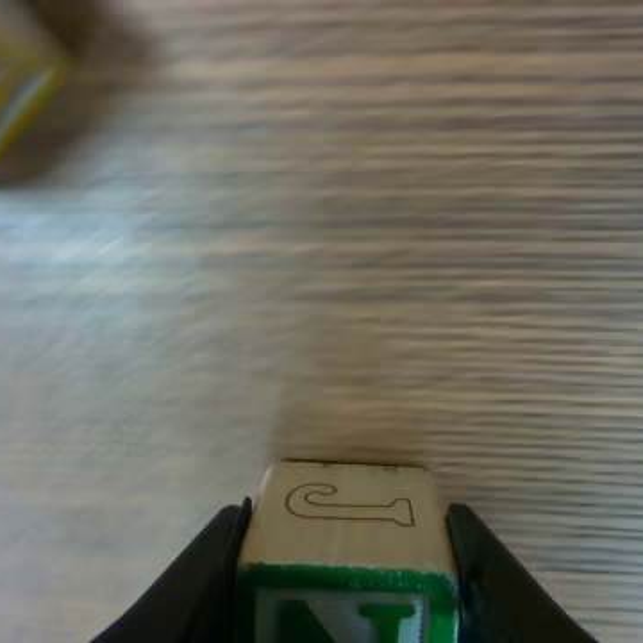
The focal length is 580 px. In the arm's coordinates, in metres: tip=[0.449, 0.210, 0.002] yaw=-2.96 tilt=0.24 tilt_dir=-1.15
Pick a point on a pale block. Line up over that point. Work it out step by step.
Pale block: at (345, 568)
Spot straight below the gripper: (345, 532)
Offset right in the picture ≈ 0.001 m
Offset up in the picture ≈ 0.007 m (as if seen from straight overhead; perspective puts the point's pixel below the landing spot)
Picture right, in the arm's axes = (cos(yaw), sin(yaw)) = (cos(-2.96), sin(-2.96)) = (-0.984, -0.181)
Picture up, in the arm's axes = (-sin(yaw), cos(yaw)) = (0.181, -0.984)
Move = offset right × picture right + offset up × picture up = 0.001 × (-0.984, -0.181) + 0.007 × (0.181, -0.984) = (0.000, -0.007) m
Goal = tip + move = (0.449, 0.210) + (0.000, -0.007) = (0.449, 0.203) m
Distance to move = √(0.000² + (-0.007)²) = 0.007 m
Lined up before moving (within 0.02 m)? 0.007 < 0.02, so yes
